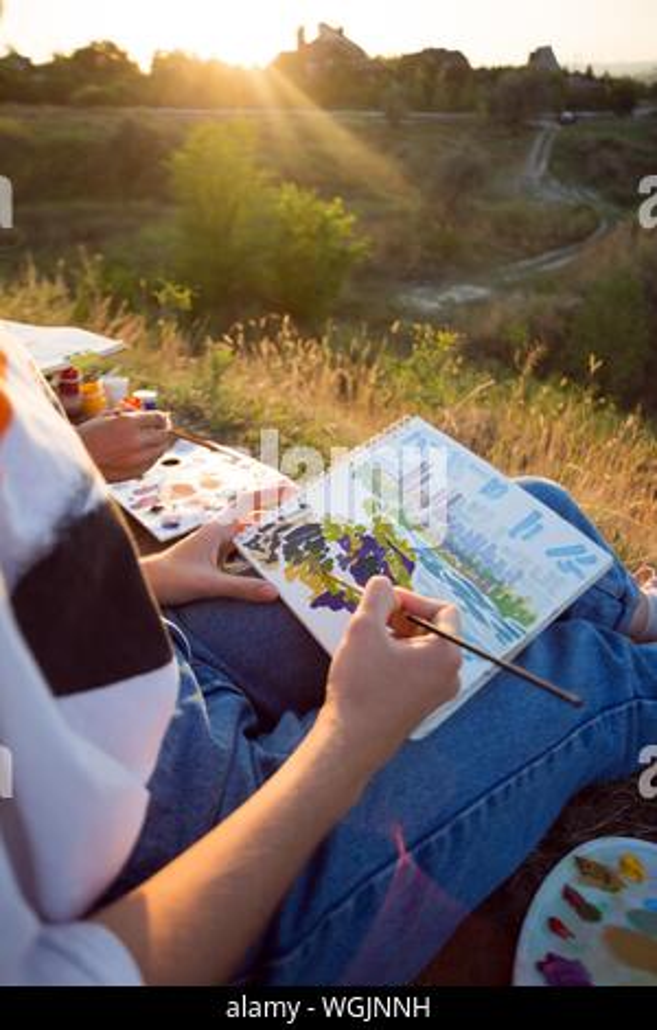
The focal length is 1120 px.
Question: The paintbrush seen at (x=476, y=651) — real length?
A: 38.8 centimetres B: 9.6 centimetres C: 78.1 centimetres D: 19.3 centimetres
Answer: D

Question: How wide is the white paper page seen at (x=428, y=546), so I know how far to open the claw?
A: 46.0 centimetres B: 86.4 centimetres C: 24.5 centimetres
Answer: C

